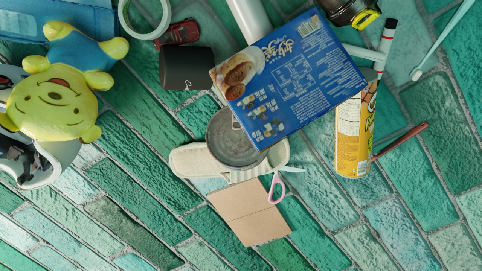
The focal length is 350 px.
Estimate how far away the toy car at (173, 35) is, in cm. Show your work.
Opposite edges: (152, 40), (199, 29)
True size across the line of sight: about 8.9 cm
Size in pixels = sqrt((199 - 152)^2 + (40 - 29)^2) = 48 px
Depth = focal length * true size / size in pixels = 350 * 8.9 / 48 = 64.9 cm
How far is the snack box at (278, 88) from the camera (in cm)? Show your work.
Opposite edges: (233, 113), (343, 46)
True size across the line of sight: about 21.3 cm
Size in pixels = sqrt((343 - 233)^2 + (113 - 46)^2) = 129 px
Depth = focal length * true size / size in pixels = 350 * 21.3 / 129 = 57.8 cm
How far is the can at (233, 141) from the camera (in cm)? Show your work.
Opposite edges: (210, 118), (255, 166)
True size across the line of sight: about 13.2 cm
Size in pixels = sqrt((255 - 210)^2 + (166 - 118)^2) = 66 px
Depth = focal length * true size / size in pixels = 350 * 13.2 / 66 = 70.0 cm
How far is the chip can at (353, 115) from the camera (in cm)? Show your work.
Opposite edges: (359, 67), (348, 177)
True size across the line of sight: about 22.0 cm
Size in pixels = sqrt((359 - 348)^2 + (177 - 67)^2) = 111 px
Depth = focal length * true size / size in pixels = 350 * 22.0 / 111 = 69.4 cm
